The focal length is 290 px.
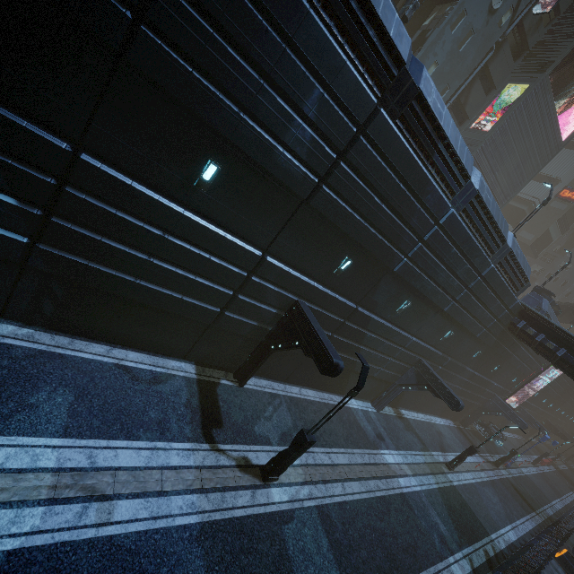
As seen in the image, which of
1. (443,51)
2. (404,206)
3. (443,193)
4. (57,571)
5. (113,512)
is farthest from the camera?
(443,51)

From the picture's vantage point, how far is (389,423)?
20.4 meters

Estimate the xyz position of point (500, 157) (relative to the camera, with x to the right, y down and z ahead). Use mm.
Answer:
(19575, -11910, 26375)

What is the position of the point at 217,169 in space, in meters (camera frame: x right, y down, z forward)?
(-2.02, -3.42, 8.33)

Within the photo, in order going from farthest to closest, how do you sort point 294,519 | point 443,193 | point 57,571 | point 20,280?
point 443,193
point 294,519
point 20,280
point 57,571

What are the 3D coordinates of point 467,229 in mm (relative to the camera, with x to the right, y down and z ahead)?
(8565, -2742, 13602)

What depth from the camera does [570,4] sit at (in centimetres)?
2348

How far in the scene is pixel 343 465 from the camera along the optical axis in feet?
44.7

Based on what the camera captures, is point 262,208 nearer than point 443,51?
Yes

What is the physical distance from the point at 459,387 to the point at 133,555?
1060 inches

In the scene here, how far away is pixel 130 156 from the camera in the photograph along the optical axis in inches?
297

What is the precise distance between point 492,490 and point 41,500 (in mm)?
29882

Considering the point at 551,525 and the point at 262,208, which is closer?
the point at 262,208

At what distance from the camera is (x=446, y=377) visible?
2295cm

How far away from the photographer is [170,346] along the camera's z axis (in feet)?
38.4

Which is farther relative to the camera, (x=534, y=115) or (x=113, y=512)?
(x=534, y=115)

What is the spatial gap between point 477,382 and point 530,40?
2964 cm

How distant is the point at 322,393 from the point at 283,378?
3451 mm

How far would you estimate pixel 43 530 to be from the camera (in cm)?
600

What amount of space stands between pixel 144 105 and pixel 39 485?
30.1ft

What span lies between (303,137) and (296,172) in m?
1.01

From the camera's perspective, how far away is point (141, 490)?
7652mm

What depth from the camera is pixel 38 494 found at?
20.8 ft
